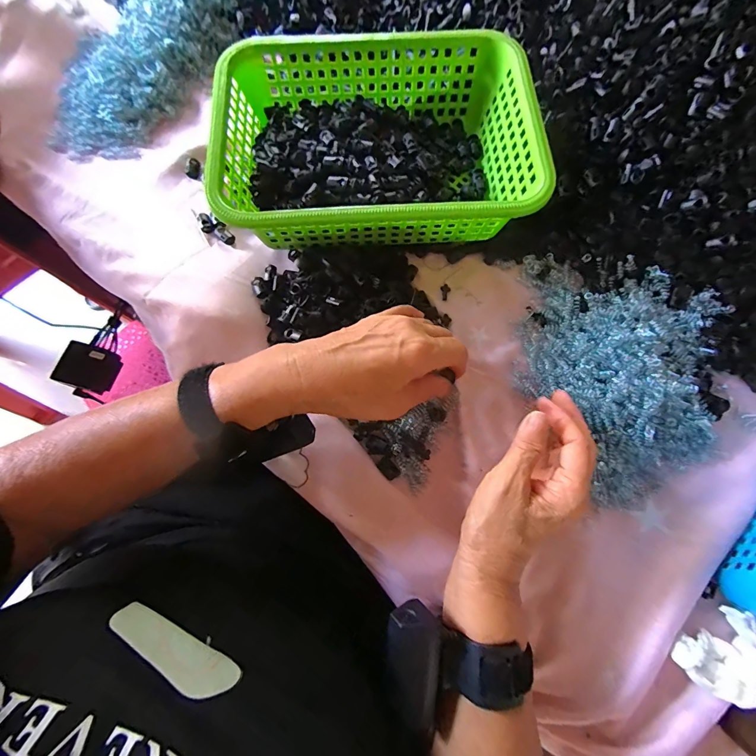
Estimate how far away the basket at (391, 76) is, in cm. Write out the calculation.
Endpoints: (205, 159), (550, 148)
True size ≈ 34.3 cm
Size in the image = √((550 − 205)² + (159 − 148)²) = 345 px
Focal length ≈ 360 px
Depth = focal length × true size ÷ size in the image = 360 × 34.3 ÷ 345 = 35.8 cm
